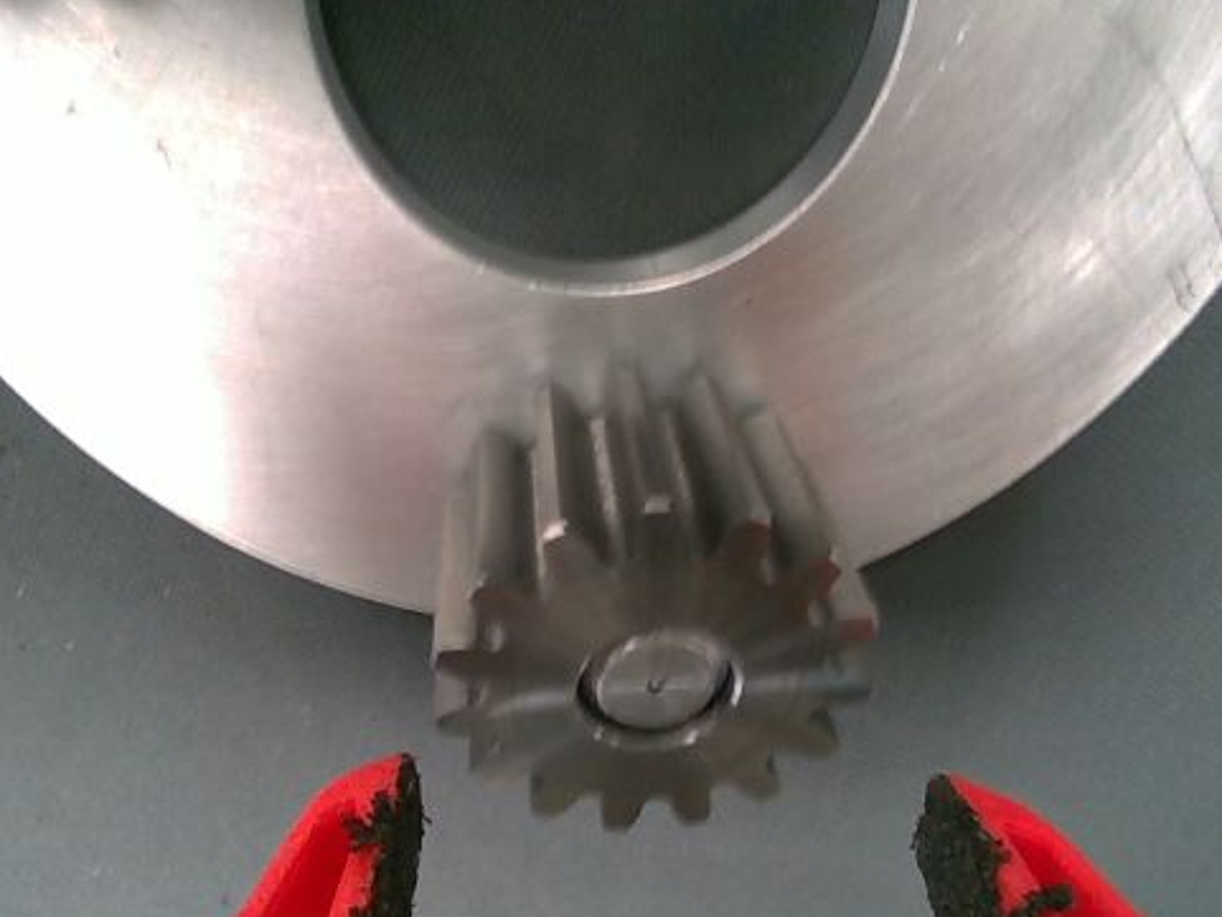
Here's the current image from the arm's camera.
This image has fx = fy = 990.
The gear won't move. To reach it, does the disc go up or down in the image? down
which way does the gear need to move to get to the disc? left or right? left
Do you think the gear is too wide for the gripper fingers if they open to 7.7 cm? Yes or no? no
